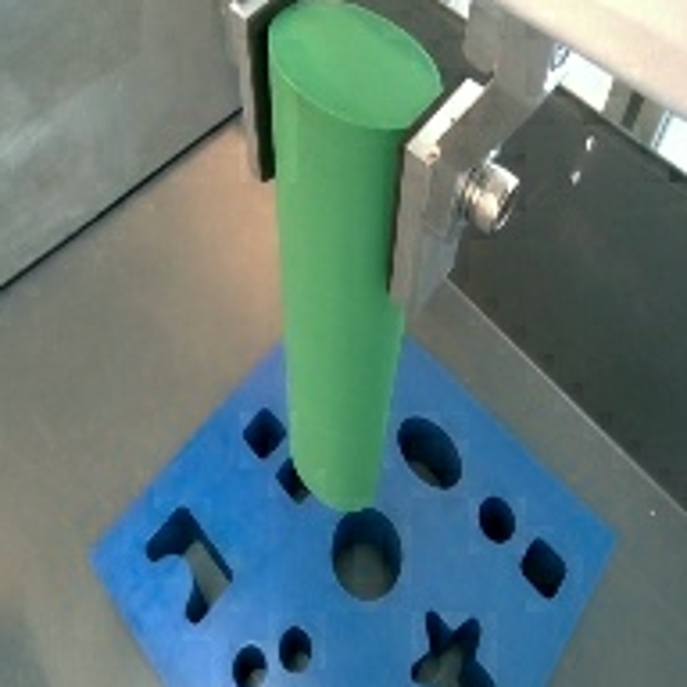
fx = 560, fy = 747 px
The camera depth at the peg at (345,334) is 15 cm.
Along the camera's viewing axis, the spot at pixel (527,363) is 46 cm out.
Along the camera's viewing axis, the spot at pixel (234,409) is 37 cm out.
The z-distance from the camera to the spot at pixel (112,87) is 51 cm.
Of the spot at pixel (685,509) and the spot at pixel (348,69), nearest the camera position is the spot at pixel (348,69).
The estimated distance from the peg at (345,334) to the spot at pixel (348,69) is 5 cm.
